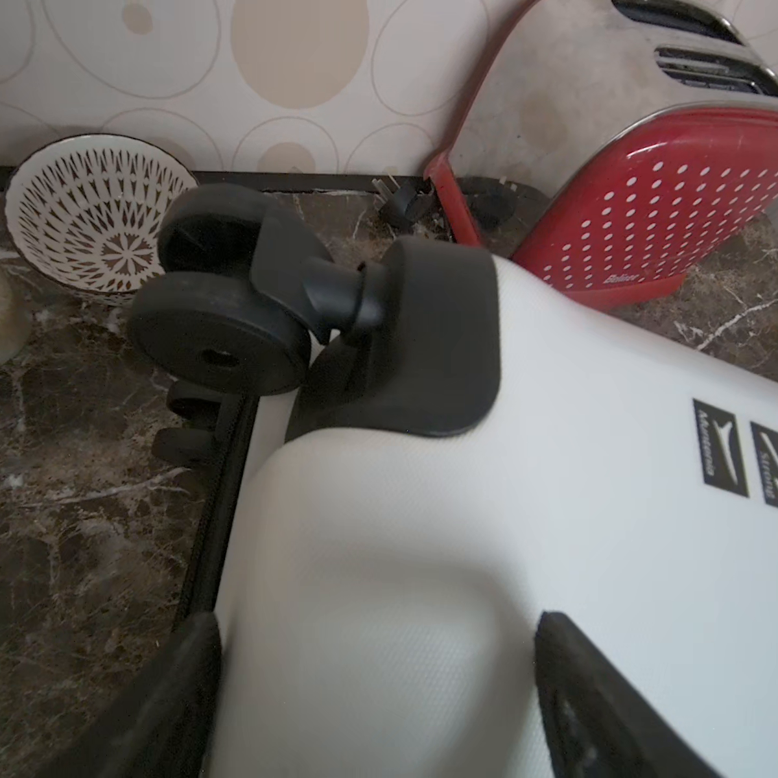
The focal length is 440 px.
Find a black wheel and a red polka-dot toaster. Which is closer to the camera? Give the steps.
Black wheel: at (207, 328), depth ≈ 11.4 cm
Red polka-dot toaster: at (630, 120), depth ≈ 28.1 cm
Comparison: 11.4 < 28.1
Closer: black wheel
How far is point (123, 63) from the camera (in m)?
0.307
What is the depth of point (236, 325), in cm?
11.1
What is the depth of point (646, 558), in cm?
11.9
